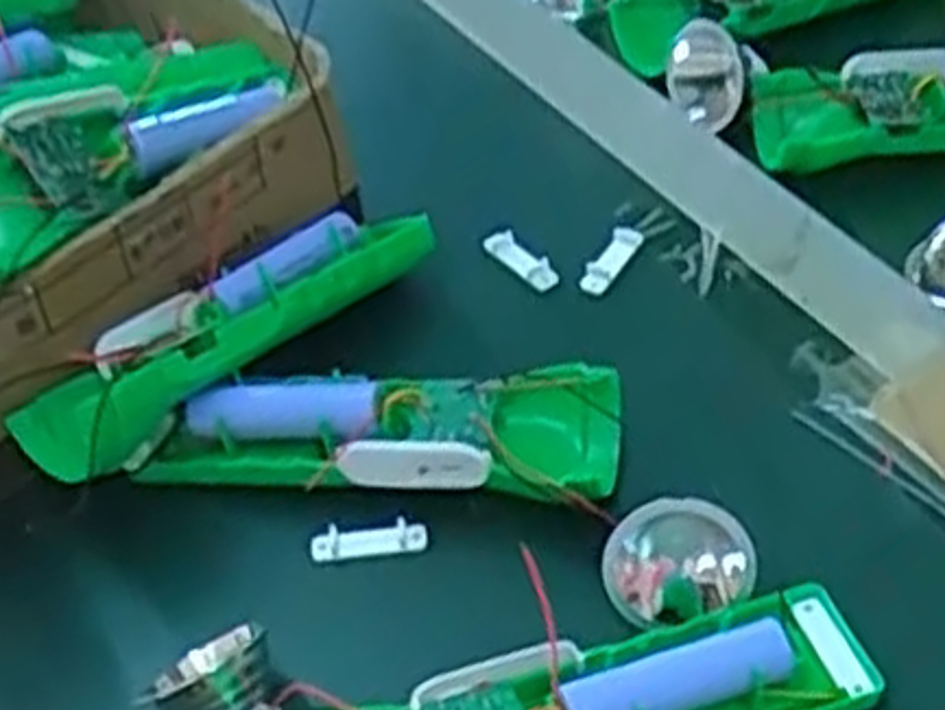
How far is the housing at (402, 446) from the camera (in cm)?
48.1
